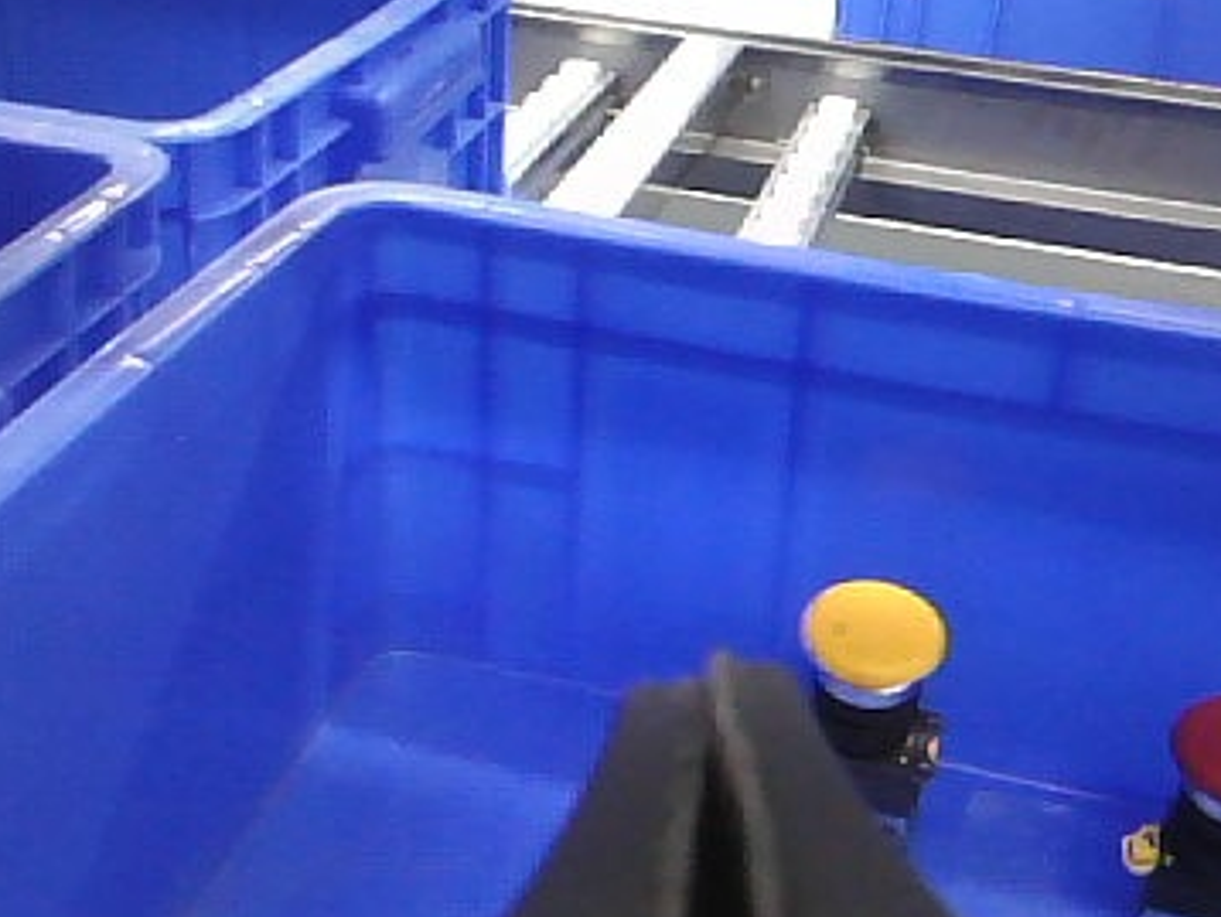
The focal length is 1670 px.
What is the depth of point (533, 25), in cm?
97.4
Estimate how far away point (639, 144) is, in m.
0.83
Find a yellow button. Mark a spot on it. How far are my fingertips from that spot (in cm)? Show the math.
Where the fingertips would meet: at (712, 799), depth ≈ 11.7 cm
Yellow button: at (874, 635), depth ≈ 42.1 cm
Forward = object depth − fingertip depth = 42.1 − 11.7 = 30.4 cm
Right of the fingertips ≈ 4.3 cm
Down from the fingertips ≈ 4.1 cm
Total distance = √(forward² + right² + down²) = √(30.4² + 4.3² + 4.1²) = 31.0 cm
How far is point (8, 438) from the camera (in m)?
0.33
